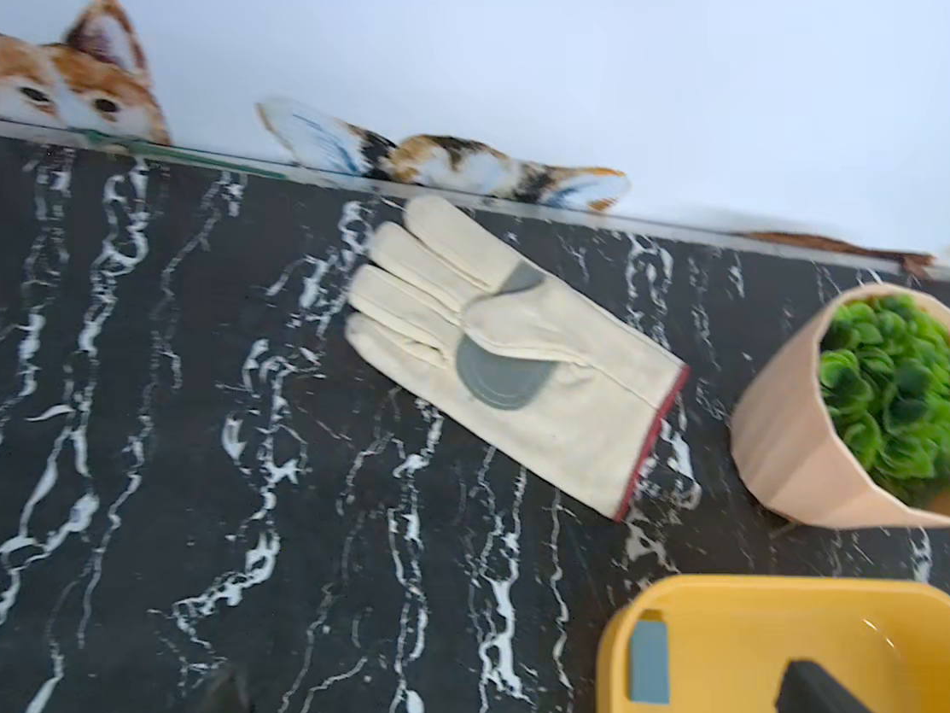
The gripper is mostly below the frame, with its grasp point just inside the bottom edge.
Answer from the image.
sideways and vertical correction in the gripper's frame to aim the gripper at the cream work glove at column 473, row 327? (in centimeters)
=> left: 3.4 / down: 7.0
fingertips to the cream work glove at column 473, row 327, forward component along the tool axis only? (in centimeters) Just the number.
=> 31.4
